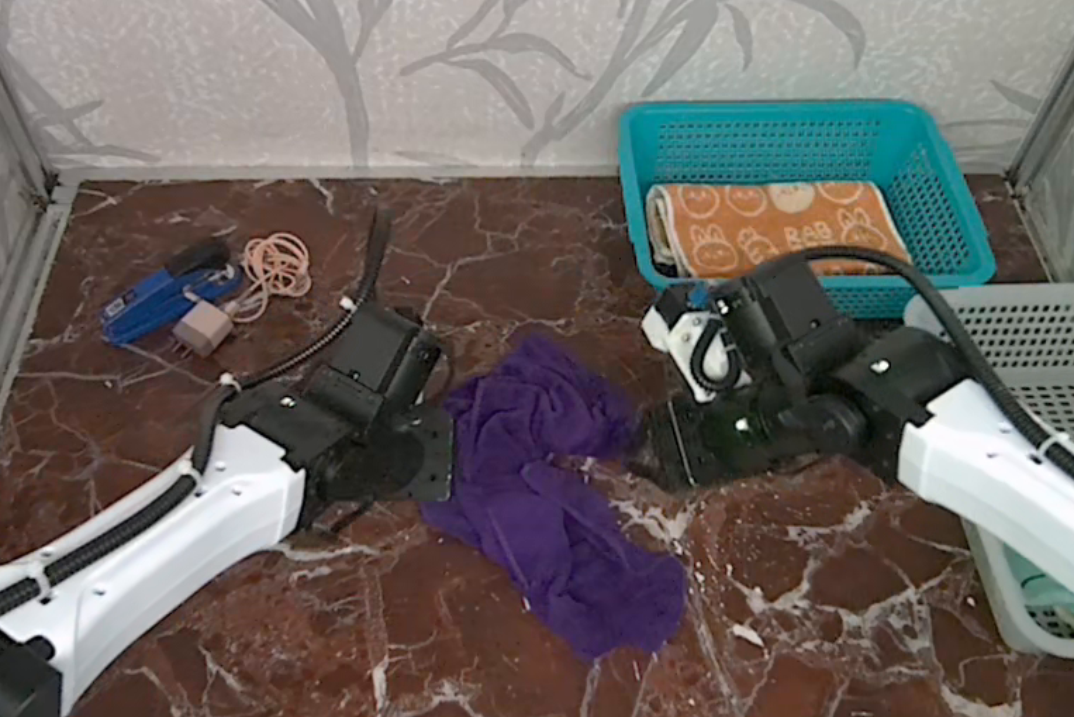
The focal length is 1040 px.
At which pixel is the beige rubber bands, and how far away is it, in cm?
(276, 264), 114.8 cm
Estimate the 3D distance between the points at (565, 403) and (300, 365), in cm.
37.4
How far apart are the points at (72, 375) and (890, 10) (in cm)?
95.2
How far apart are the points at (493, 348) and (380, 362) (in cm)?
42.9
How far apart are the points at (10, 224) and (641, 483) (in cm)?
80.7
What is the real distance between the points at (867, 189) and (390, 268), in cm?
55.0
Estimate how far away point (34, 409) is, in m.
1.046
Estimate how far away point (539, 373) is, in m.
1.024
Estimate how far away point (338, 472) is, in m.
0.617
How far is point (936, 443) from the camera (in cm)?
55.1
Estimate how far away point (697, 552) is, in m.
0.944
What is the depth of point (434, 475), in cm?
77.6
